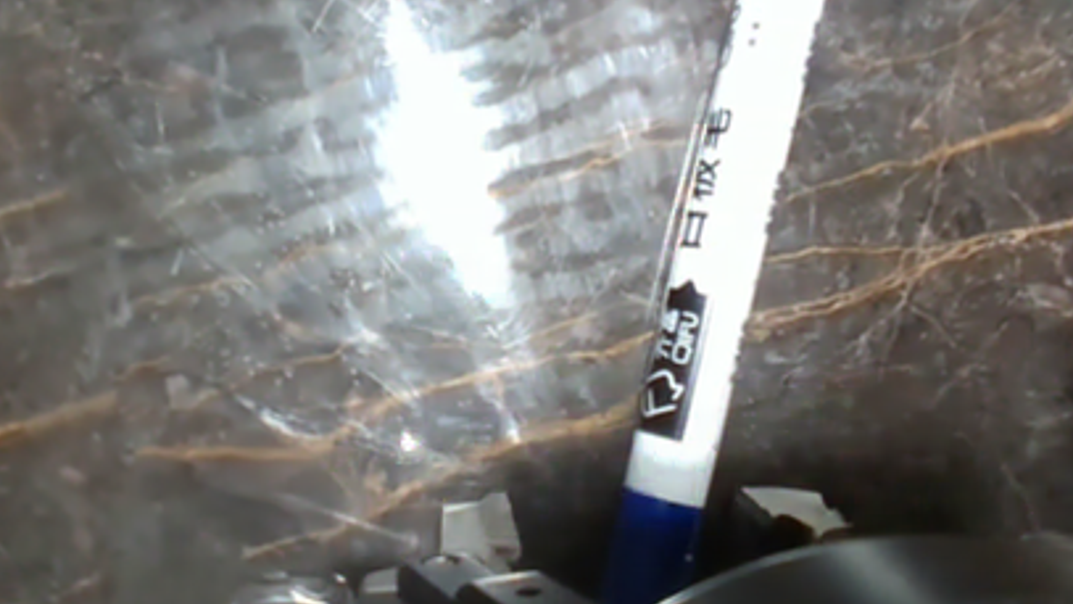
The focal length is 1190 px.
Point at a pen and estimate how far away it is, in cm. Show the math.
Position in the image: (744, 135)
Edge pixels: (674, 233), (762, 253)
Apparent size = sqrt((762 - 674)^2 + (253 - 233)^2) = 90 px
Actual size ≈ 1.6 cm
Distance from the camera = focal length * actual size / apparent size = 1190 * 1.6 / 90 = 21.2 cm
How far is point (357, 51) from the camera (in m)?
0.23
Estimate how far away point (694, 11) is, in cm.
22.4
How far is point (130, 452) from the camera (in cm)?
22.7
